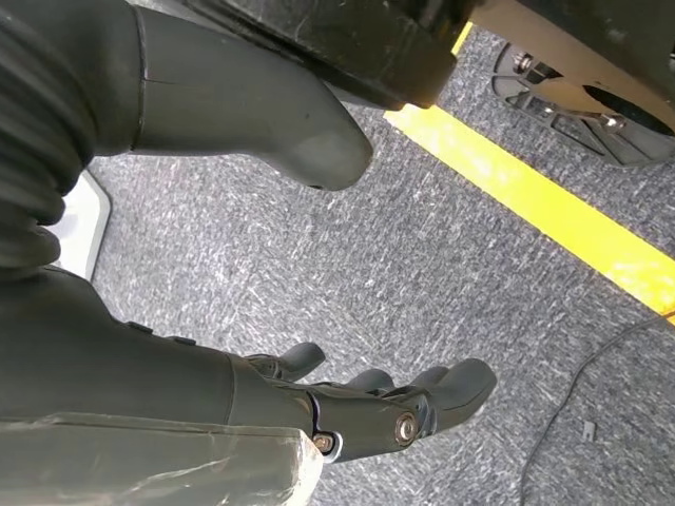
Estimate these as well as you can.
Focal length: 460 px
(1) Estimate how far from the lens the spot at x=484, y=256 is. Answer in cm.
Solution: About 68.8 centimetres
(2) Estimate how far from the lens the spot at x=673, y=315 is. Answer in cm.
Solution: About 54.0 centimetres
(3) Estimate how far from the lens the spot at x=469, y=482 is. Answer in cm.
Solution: About 75.9 centimetres
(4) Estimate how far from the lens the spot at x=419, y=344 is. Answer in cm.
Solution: About 78.2 centimetres
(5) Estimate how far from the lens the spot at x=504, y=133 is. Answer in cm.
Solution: About 64.6 centimetres
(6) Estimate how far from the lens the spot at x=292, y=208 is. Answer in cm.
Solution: About 92.8 centimetres
